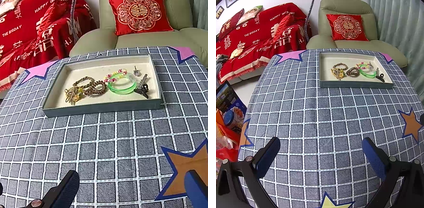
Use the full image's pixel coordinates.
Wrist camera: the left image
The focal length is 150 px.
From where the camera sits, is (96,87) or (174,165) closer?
(174,165)

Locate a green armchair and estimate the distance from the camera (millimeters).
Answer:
(151, 39), 828 millimeters

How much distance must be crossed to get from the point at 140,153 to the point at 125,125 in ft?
0.243

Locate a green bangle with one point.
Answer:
[122, 86]

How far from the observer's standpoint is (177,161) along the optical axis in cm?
23.8

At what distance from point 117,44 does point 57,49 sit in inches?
15.62

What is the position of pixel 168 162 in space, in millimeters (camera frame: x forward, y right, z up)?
(241, 117, -105)

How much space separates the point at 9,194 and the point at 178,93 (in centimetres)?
49.5

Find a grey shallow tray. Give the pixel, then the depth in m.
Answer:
(101,109), 0.345 m

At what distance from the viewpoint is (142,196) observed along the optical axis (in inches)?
8.25

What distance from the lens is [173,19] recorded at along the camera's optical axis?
949 millimetres

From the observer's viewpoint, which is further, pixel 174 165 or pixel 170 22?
pixel 170 22

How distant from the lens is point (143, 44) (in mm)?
800

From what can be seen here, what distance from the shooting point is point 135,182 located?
22.9 centimetres

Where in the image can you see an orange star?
(193, 166)

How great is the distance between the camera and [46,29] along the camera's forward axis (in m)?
0.875

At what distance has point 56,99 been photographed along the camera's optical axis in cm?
41.9

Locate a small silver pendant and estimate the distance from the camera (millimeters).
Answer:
(135, 70), 434 millimeters

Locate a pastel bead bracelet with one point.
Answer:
[116,73]

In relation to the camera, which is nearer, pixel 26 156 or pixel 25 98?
pixel 26 156

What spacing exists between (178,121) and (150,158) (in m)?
0.109

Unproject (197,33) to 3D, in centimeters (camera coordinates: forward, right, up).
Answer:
(81.2, 59.7, 53.1)

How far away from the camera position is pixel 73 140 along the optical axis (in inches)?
12.51
